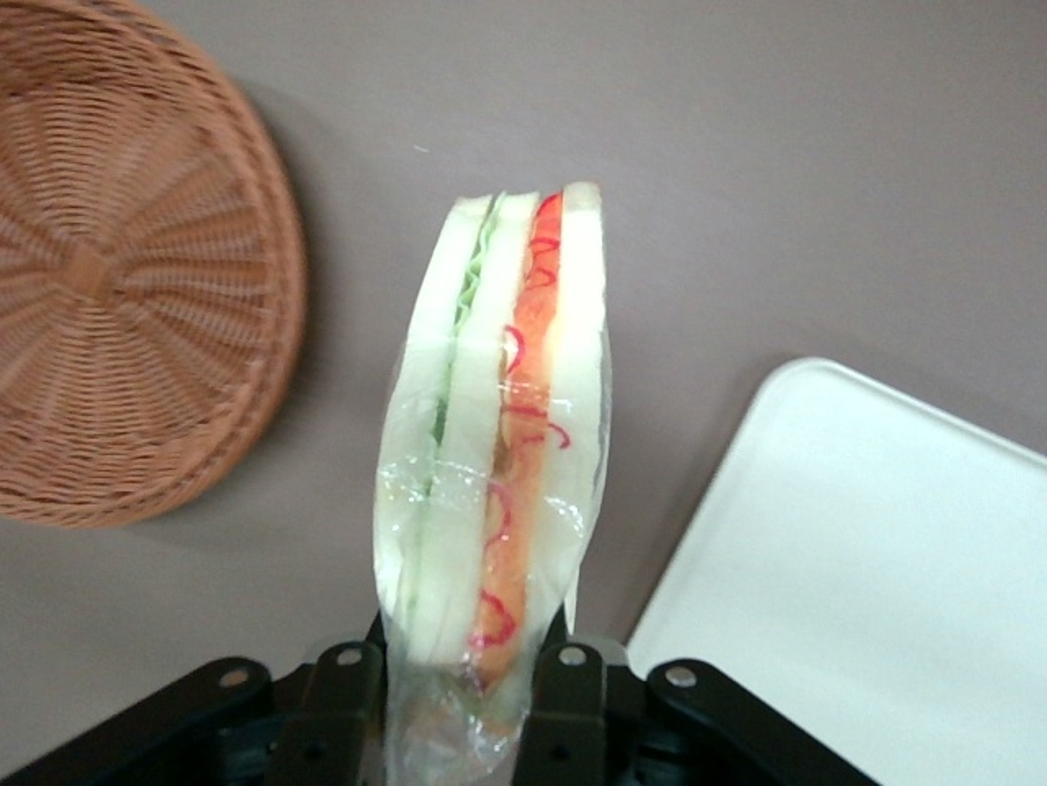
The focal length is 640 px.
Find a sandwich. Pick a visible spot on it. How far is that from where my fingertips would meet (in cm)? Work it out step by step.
Where the fingertips would meet: pixel (480, 605), depth ≈ 16.3 cm
Sandwich: pixel (491, 442), depth ≈ 14.1 cm
Forward = object depth - fingertip depth = 14.1 - 16.3 = -2.2 cm
Right of the fingertips ≈ 0.4 cm
Down from the fingertips ≈ -4.3 cm
Distance = sqrt(forward^2 + right^2 + down^2) = sqrt((-2.2)^2 + 0.4^2 + (-4.3)^2) = 4.8 cm
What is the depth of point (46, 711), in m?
0.450
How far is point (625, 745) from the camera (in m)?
0.105
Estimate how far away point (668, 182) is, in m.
0.368
